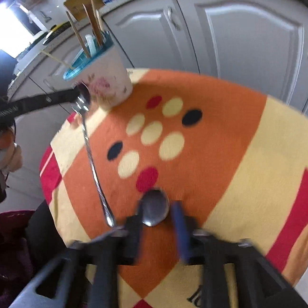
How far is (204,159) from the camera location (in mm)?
165

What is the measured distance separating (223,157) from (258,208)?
0.072 metres

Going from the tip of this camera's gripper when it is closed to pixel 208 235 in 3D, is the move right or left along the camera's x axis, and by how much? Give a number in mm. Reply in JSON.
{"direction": "right", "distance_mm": 28}

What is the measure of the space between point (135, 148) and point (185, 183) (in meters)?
0.091

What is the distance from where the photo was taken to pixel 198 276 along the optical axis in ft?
0.342

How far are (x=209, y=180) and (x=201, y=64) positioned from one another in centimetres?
53.5

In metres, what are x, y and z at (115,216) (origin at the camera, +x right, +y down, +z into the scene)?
(-0.051, 0.080, 0.173)

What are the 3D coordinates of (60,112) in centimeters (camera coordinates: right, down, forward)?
(-47.6, -22.5, 61.4)

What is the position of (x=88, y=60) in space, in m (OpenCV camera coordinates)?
(-0.105, -0.156, 0.185)

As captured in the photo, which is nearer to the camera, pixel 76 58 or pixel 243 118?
pixel 243 118

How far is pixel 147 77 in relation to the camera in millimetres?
300

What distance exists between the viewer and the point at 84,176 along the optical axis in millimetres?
227

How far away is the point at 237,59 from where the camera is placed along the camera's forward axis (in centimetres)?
35.5

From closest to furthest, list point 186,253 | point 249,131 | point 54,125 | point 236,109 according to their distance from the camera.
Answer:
point 186,253, point 249,131, point 236,109, point 54,125

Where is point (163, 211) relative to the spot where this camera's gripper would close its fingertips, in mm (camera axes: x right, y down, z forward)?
(5, 6, 6)

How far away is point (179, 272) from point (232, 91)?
26.1 centimetres

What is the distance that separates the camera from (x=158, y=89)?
262mm

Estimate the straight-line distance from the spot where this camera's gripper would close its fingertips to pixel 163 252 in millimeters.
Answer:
57

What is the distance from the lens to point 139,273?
0.125 meters

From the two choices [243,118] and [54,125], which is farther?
[54,125]

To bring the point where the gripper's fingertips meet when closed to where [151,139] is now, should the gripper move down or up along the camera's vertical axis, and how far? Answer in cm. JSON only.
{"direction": "up", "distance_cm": 7.0}

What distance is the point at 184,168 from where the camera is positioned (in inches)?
6.66

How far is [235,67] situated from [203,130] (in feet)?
1.345

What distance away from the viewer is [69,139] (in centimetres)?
30.9

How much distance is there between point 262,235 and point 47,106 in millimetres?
274

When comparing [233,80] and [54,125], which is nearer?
[233,80]

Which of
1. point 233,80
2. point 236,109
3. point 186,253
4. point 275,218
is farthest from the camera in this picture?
point 233,80
